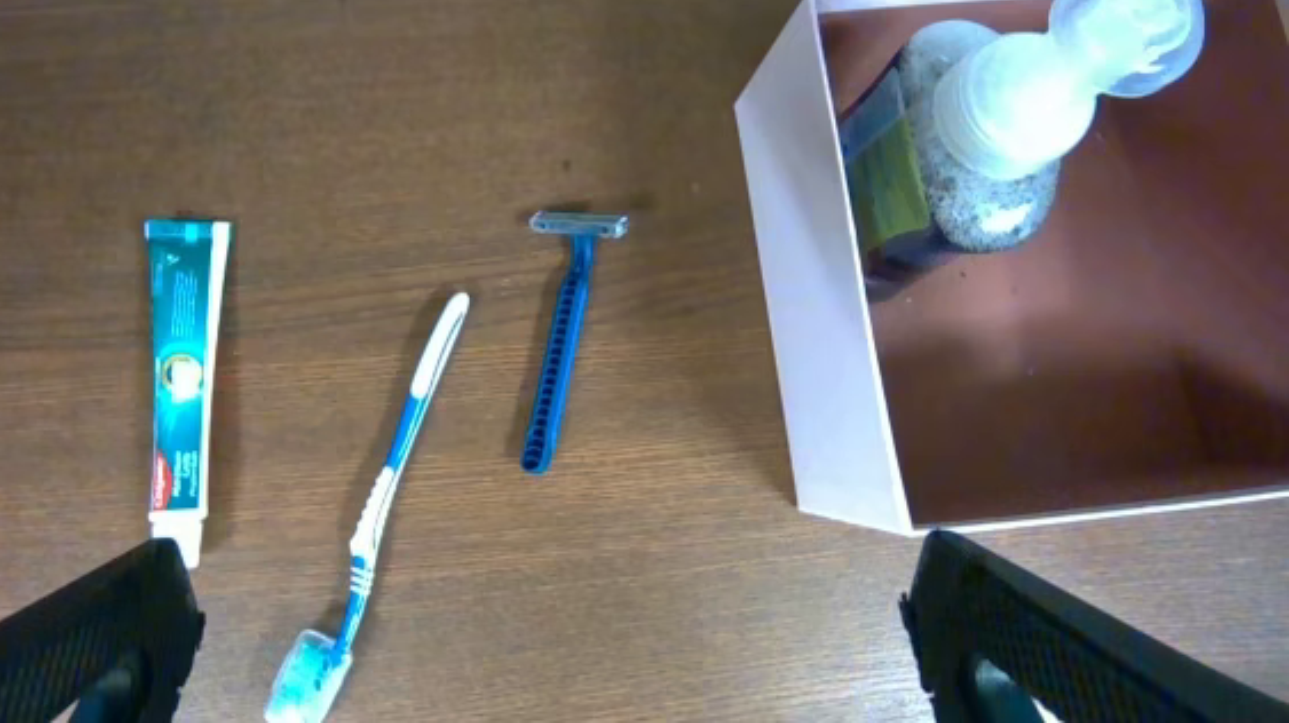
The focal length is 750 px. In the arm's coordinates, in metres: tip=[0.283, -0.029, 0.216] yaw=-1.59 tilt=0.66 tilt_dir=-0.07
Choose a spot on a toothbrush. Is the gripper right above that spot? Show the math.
Toothbrush: at (319, 657)
Spot straight below the gripper: (536, 498)
Offset right in the picture ≈ -0.084 m
Offset up in the picture ≈ -0.061 m
Picture right, in the arm's axes = (cos(yaw), sin(yaw)) = (cos(-1.59), sin(-1.59)) = (-0.019, -1.000)
Picture up, in the arm's axes = (-sin(yaw), cos(yaw)) = (1.000, -0.019)
Move = offset right · picture right + offset up · picture up = -0.084 · (-0.019, -1.000) + (-0.061) · (1.000, -0.019) = (-0.059, 0.085) m
Goal = tip + move = (0.283, -0.029) + (-0.059, 0.085) = (0.224, 0.056) m
Length of the move = √((-0.059)² + 0.085²) = 0.103 m
Lined up (within 0.02 m)? 0.103 ≥ 0.02, so no
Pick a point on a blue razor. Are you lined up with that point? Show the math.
Blue razor: at (584, 227)
Spot straight below the gripper: (536, 498)
Offset right in the picture ≈ 0.020 m
Offset up in the picture ≈ 0.117 m
Picture right, in the arm's axes = (cos(yaw), sin(yaw)) = (cos(-1.59), sin(-1.59)) = (-0.019, -1.000)
Picture up, in the arm's axes = (-sin(yaw), cos(yaw)) = (1.000, -0.019)
Move = offset right · picture right + offset up · picture up = 0.020 · (-0.019, -1.000) + 0.117 · (1.000, -0.019) = (0.117, -0.022) m
Goal = tip + move = (0.283, -0.029) + (0.117, -0.022) = (0.400, -0.051) m
Length of the move = √(0.117² + (-0.022)²) = 0.119 m
Lined up (within 0.02 m)? 0.119 ≥ 0.02, so no
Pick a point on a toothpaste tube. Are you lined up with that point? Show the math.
Toothpaste tube: at (186, 241)
Spot straight below the gripper: (536, 498)
Offset right in the picture ≈ -0.152 m
Offset up in the picture ≈ 0.107 m
Picture right, in the arm's axes = (cos(yaw), sin(yaw)) = (cos(-1.59), sin(-1.59)) = (-0.019, -1.000)
Picture up, in the arm's axes = (-sin(yaw), cos(yaw)) = (1.000, -0.019)
Move = offset right · picture right + offset up · picture up = -0.152 · (-0.019, -1.000) + 0.107 · (1.000, -0.019) = (0.110, 0.150) m
Goal = tip + move = (0.283, -0.029) + (0.110, 0.150) = (0.393, 0.121) m
Length of the move = √(0.110² + 0.150²) = 0.186 m
Lined up (within 0.02 m)? 0.186 ≥ 0.02, so no
